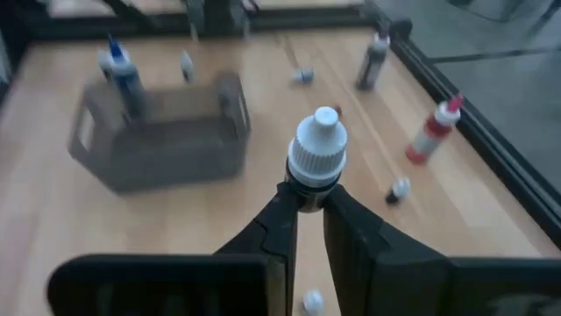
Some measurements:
How long is the small bottle @ (443, 119) (centimetres)?

11.0 centimeters.

Let's figure out how wide the small bottle @ (443, 119) is. (Unit: centimetres)

3.3 centimeters.

In terms of distance to the camera, which is greater: the cap @ (318, 144) or the small bottle @ (443, 119)?

The small bottle.

